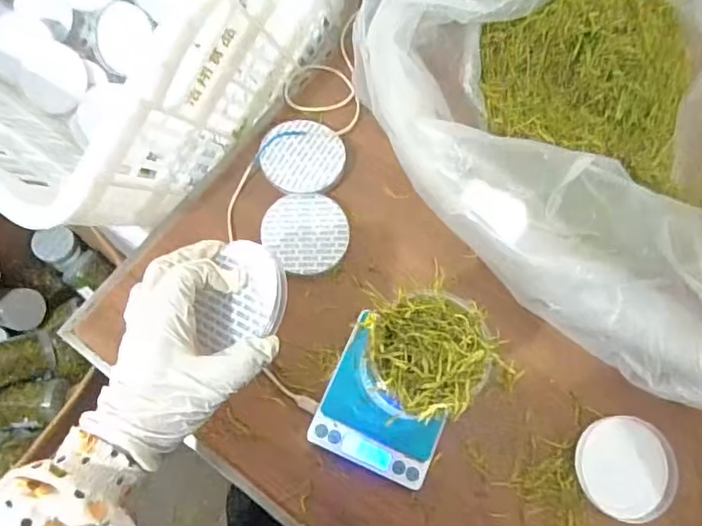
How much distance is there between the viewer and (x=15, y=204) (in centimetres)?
42.3

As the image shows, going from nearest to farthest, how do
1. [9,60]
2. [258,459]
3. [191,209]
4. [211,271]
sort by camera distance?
[211,271]
[258,459]
[191,209]
[9,60]

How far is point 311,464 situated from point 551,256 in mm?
274

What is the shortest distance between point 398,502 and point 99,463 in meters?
0.26

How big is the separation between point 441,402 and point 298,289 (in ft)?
0.68

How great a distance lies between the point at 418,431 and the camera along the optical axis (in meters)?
0.48

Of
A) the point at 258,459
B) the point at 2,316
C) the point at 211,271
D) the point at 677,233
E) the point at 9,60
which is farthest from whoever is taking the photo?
the point at 2,316

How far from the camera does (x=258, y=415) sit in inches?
19.06

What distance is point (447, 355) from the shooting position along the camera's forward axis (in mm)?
373

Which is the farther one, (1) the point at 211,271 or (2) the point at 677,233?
(2) the point at 677,233

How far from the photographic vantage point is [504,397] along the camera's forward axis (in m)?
0.50

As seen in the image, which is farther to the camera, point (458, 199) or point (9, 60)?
point (9, 60)

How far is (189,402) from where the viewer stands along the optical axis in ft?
1.07

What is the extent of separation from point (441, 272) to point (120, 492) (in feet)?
1.11

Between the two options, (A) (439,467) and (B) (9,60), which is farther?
(B) (9,60)

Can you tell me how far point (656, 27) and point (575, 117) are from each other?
116 millimetres

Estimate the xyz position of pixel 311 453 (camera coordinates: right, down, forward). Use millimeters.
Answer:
(-34, 163, 478)

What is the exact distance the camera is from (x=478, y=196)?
1.585 feet

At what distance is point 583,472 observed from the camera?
48.7 centimetres

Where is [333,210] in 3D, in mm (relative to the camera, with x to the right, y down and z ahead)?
(-17, -51, 544)

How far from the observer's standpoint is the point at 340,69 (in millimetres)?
616

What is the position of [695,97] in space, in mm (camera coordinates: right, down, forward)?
(336, -161, 551)

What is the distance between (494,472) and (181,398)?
0.29 m
